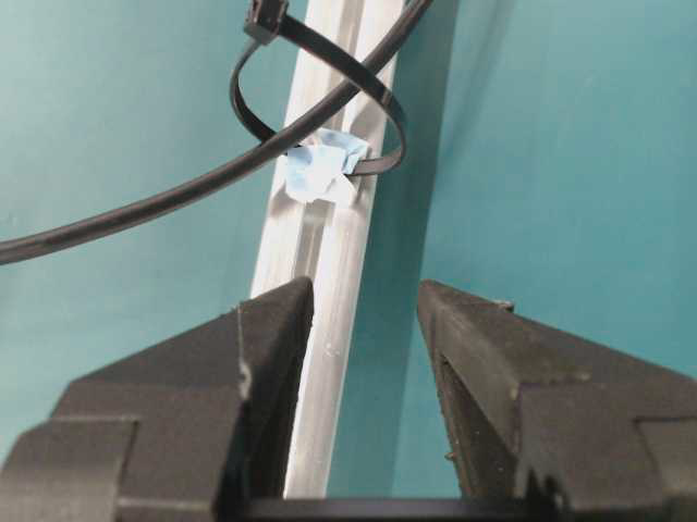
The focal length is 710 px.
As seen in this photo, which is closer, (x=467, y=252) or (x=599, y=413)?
(x=599, y=413)

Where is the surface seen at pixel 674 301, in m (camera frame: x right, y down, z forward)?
(0.107, 0.010, 0.230)

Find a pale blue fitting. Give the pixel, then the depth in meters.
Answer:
(317, 164), 0.196 meters

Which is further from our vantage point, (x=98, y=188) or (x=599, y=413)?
(x=98, y=188)

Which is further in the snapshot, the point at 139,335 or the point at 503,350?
the point at 139,335

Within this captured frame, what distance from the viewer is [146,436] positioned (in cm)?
7.0

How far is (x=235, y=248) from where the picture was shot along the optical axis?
223 mm

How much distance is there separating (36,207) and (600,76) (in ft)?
0.639

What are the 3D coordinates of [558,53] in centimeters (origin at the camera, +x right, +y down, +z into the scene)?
(7.6, -7.7, 25.0)

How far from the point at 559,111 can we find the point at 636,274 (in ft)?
0.202

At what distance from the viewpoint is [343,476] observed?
0.207 metres

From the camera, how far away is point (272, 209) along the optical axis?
0.207 m

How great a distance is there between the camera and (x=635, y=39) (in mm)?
254

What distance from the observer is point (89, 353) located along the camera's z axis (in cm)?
21.1

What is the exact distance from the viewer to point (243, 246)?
0.223 metres

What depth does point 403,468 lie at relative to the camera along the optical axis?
0.209 metres

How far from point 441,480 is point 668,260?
0.343 ft

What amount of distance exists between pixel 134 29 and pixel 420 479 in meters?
0.174
